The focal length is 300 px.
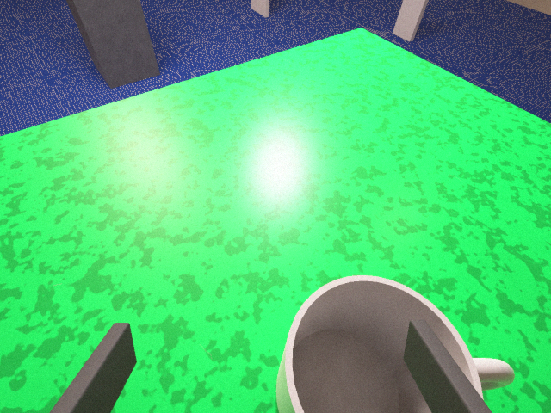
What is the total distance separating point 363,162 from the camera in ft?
1.069

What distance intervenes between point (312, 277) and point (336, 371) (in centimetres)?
6.8

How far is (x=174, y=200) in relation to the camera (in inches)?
11.14

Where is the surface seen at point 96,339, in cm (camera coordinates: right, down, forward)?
(-12.3, 9.2, 20.5)

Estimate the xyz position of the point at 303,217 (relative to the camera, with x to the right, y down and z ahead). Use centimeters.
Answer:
(2.6, 1.0, 27.7)

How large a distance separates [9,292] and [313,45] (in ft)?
1.650

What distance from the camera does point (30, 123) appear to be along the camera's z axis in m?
1.765

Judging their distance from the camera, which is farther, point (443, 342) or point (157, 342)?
point (157, 342)

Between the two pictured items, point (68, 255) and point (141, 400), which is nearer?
point (141, 400)

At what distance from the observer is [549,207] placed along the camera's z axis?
29.6 centimetres

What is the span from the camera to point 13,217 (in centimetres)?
26.4

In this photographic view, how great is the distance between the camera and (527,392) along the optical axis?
196mm

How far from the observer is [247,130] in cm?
35.1

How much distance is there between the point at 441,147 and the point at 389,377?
0.263 m

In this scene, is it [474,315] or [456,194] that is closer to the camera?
[474,315]

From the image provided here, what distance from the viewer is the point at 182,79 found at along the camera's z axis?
212.9 cm

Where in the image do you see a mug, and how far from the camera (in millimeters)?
(367, 351), 204 millimeters

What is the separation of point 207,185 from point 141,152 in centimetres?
8.8
